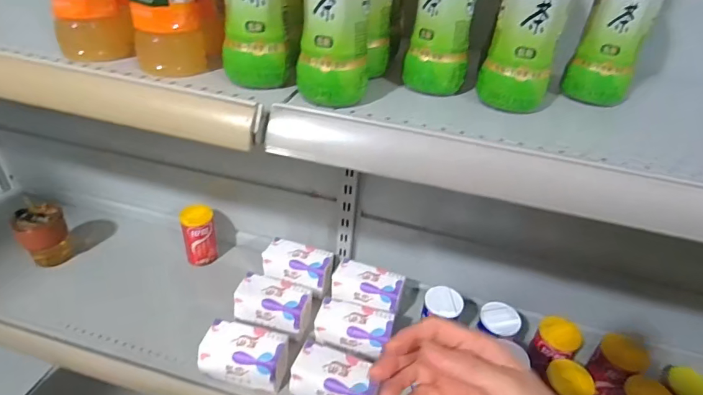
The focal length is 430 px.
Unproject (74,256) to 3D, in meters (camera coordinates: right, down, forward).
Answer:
(-0.601, 0.127, 0.929)

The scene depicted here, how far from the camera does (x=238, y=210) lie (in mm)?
980

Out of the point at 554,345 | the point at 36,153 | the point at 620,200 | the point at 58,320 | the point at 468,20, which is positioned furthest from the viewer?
the point at 58,320

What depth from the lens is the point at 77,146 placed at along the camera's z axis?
1.006 m

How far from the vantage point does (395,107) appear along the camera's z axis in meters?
0.416

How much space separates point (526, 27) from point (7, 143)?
1172mm

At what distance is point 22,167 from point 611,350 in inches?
52.08

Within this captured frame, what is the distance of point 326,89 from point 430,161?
0.383 ft

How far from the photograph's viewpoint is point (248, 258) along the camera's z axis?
3.190ft

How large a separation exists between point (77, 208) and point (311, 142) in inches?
39.10

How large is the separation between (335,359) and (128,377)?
35.7 centimetres

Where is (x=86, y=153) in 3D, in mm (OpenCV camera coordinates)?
(-626, -105, 1012)

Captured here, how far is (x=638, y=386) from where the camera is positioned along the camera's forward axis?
0.637 meters

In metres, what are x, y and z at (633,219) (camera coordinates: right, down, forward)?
(0.217, 0.017, 0.330)

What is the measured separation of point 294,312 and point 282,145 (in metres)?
0.458

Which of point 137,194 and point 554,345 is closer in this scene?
point 554,345

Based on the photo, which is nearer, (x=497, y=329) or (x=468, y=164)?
(x=468, y=164)

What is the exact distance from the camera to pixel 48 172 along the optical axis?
1.063 metres

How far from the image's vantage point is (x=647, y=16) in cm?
41.8

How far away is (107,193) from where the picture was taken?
1.064 metres

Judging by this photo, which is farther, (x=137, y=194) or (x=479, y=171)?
(x=137, y=194)

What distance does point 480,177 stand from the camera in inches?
13.69

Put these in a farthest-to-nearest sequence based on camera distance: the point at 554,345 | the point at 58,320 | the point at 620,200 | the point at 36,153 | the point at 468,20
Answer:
the point at 58,320 → the point at 36,153 → the point at 554,345 → the point at 468,20 → the point at 620,200
